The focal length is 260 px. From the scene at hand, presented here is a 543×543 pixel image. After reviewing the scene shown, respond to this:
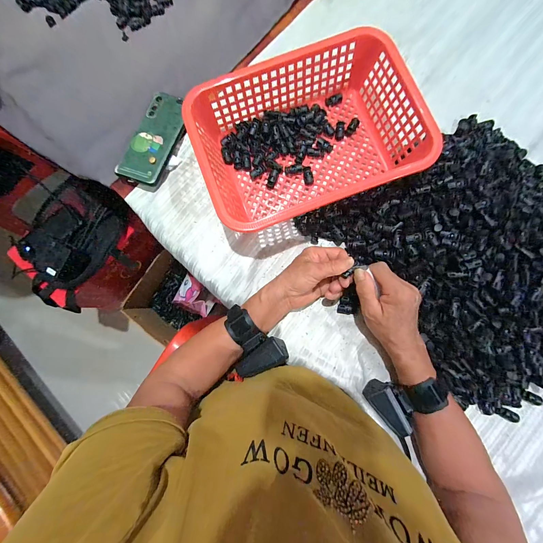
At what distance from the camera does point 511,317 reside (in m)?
0.334

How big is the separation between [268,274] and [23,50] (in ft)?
1.904

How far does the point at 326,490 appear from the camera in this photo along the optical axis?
0.639 ft

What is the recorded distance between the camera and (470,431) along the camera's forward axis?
31.8cm

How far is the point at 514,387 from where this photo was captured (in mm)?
360

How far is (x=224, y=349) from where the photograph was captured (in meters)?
0.352

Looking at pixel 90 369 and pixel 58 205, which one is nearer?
pixel 58 205

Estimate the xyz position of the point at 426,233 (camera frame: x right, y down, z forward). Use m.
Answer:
(0.209, -0.051, 0.349)

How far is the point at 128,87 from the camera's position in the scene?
1.444ft

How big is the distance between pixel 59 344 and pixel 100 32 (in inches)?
34.65

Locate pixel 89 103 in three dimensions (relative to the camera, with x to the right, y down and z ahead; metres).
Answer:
(-0.310, -0.286, 0.442)

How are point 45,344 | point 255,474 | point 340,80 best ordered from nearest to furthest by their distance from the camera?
point 255,474 → point 340,80 → point 45,344

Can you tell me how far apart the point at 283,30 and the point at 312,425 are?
58.9 cm

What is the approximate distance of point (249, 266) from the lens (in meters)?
0.392

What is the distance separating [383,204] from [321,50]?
0.740 feet

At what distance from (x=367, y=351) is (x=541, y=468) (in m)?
0.284

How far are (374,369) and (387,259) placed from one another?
0.160 m

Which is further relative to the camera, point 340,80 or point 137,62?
point 137,62

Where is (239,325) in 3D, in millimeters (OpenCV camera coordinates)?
(-43, 73, 351)

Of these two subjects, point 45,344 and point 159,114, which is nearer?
point 159,114

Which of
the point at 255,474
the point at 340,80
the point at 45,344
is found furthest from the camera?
the point at 45,344

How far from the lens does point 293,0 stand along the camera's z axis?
1.459 ft

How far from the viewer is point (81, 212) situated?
62.4 cm
